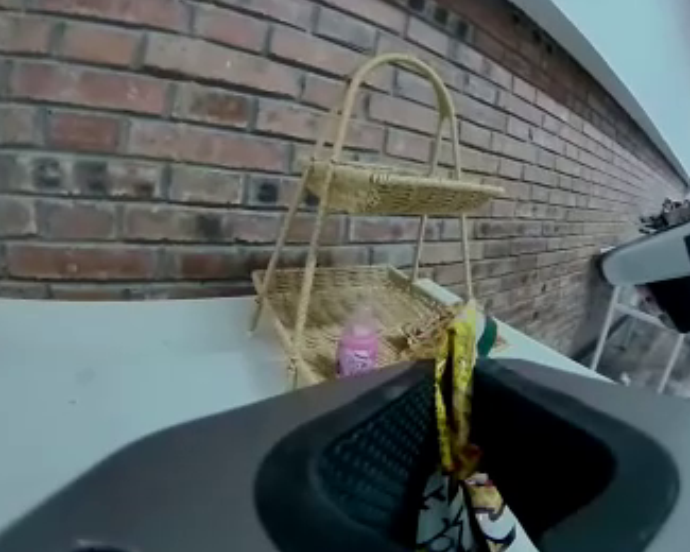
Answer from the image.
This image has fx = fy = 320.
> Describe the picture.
A dark gripper holds a yellow and patterned wrapper-like item in front of a two-tier wicker stand with a pink bottle on its lower tier, on a white surface against a brick wall.
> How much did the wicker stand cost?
Can't tell from the photo.
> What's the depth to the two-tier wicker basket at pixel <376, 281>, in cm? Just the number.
52.1
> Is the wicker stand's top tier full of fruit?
No, no fruit is visible there.
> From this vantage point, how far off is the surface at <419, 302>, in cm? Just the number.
46.3
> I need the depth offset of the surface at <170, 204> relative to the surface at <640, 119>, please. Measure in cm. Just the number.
-49.5
